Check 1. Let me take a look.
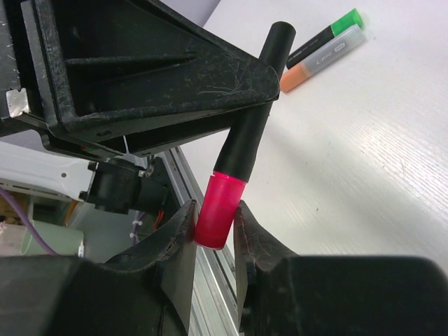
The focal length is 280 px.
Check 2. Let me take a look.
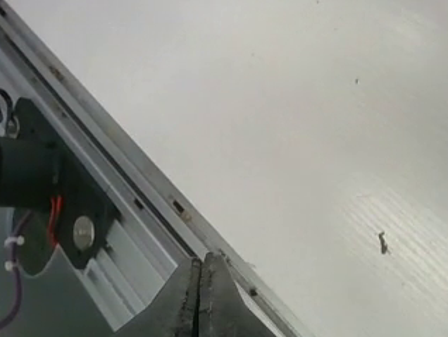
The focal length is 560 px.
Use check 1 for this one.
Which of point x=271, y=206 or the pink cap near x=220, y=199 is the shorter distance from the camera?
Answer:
The pink cap near x=220, y=199
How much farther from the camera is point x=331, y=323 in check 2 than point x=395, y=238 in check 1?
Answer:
6.5cm
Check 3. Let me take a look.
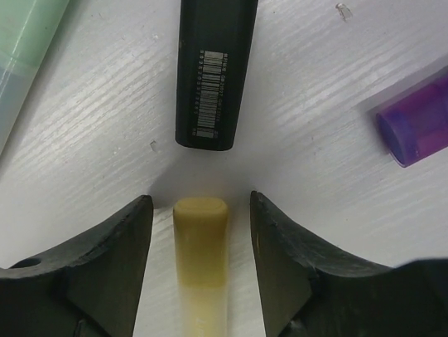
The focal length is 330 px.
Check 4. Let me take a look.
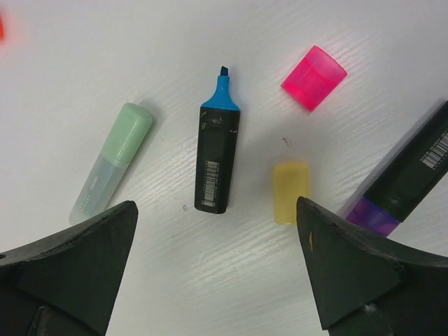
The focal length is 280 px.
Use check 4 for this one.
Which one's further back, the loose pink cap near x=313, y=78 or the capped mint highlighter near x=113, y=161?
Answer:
The capped mint highlighter
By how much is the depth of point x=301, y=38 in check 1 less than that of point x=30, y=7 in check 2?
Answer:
19.4cm
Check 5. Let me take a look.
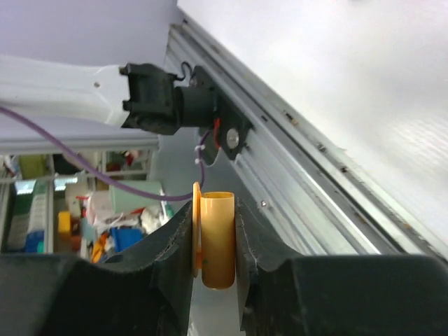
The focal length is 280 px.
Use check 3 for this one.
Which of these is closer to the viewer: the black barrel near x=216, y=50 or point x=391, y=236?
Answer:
The black barrel near x=216, y=50
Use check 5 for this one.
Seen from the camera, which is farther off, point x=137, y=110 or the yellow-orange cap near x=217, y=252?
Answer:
Point x=137, y=110
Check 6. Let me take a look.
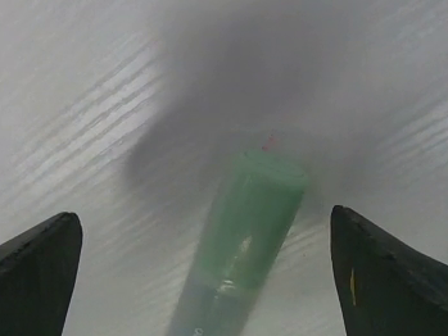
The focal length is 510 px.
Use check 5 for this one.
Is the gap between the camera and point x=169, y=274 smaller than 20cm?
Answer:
Yep
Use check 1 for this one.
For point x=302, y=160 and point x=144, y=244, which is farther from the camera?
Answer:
Point x=302, y=160
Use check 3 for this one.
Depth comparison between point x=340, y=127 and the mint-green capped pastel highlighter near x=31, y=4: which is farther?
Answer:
Point x=340, y=127
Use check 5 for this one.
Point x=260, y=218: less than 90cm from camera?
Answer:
Yep
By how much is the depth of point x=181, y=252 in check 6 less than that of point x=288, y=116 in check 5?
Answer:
12.2cm
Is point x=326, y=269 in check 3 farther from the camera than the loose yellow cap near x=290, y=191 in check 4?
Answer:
Nope
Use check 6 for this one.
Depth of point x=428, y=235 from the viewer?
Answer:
16.2cm
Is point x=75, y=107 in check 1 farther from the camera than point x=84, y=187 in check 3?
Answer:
Nope
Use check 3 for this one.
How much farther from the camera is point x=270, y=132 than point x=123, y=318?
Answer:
3.8cm
